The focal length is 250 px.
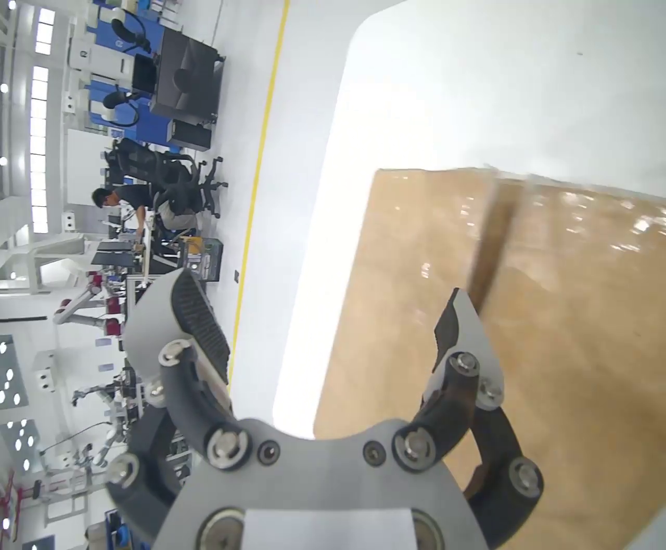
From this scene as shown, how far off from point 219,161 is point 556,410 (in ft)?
10.32

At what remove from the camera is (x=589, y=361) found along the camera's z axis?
0.378 ft

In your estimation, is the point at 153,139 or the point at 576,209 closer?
the point at 576,209

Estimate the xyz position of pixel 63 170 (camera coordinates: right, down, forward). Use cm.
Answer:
(-505.6, -204.5, 438.7)

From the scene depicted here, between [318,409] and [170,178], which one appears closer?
[318,409]

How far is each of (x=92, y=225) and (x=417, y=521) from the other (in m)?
7.25

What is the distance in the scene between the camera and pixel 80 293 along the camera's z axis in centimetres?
283.0

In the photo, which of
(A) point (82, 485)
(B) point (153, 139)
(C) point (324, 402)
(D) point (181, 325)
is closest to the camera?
(D) point (181, 325)

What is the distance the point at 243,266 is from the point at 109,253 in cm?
154.5

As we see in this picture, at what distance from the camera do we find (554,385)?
0.13 m

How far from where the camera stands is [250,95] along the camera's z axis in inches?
85.27

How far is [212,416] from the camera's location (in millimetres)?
66

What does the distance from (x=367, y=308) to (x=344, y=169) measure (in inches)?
13.45

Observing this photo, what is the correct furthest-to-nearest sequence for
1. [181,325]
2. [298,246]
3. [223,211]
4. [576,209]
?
1. [223,211]
2. [298,246]
3. [576,209]
4. [181,325]

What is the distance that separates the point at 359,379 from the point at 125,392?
5.62m

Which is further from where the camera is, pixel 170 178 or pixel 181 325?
pixel 170 178

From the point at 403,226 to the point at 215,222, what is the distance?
3002mm

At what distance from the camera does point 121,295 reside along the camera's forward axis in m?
3.12

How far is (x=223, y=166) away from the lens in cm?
264.6

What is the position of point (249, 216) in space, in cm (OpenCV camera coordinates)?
(-66.2, -52.0, 217.3)

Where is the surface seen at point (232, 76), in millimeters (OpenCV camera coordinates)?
(-964, -2081, 2488)

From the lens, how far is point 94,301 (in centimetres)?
313.4

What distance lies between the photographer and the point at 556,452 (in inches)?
4.89
